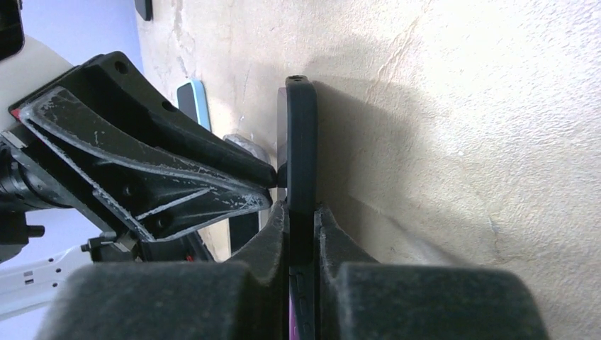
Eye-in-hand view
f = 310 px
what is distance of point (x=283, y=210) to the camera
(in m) Somewhere near 0.127 m.
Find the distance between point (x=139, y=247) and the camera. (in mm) 483 mm, roughly.
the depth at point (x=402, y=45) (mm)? 124 mm, roughly.
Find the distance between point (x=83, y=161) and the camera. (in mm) About 153 mm.
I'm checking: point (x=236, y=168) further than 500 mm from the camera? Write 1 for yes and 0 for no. 0
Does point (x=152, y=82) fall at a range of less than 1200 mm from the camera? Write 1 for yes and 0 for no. 1
